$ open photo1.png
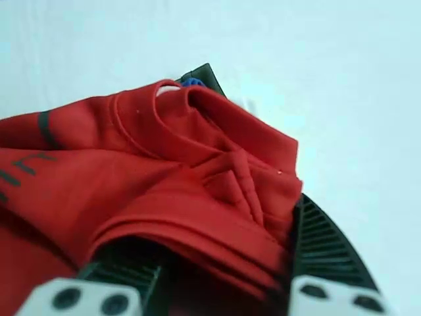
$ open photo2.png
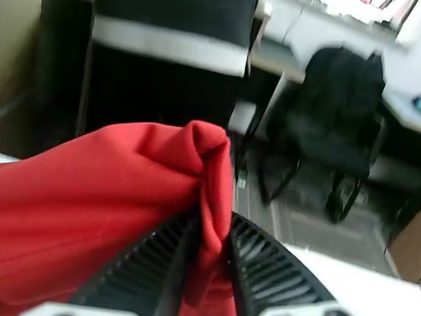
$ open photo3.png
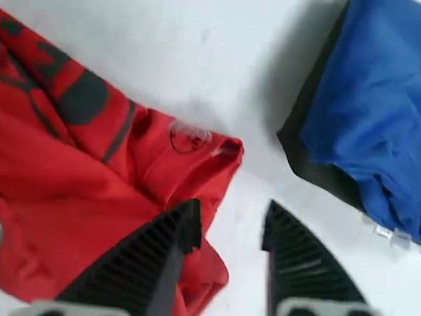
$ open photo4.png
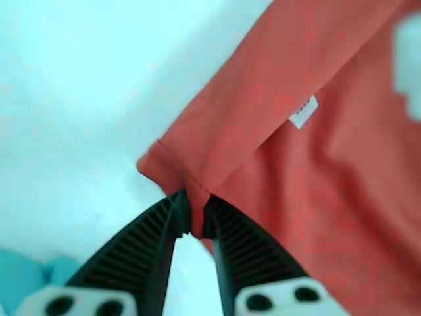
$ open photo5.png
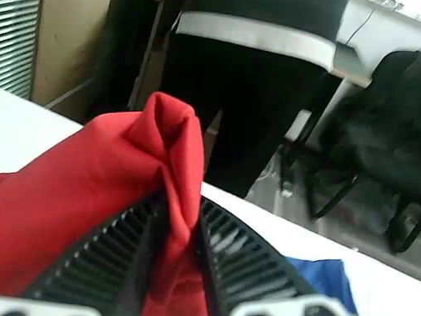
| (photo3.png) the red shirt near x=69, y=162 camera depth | 19.4 centimetres |
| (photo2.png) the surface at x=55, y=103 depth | 198.8 centimetres |
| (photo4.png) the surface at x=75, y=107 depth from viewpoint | 18.5 centimetres |
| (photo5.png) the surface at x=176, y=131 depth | 13.8 centimetres |
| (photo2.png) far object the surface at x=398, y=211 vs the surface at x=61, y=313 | the surface at x=398, y=211 |
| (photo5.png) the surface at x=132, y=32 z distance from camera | 209.1 centimetres |
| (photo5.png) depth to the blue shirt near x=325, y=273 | 45.7 centimetres |
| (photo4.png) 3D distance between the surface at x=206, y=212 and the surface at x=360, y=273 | 13.2 centimetres |
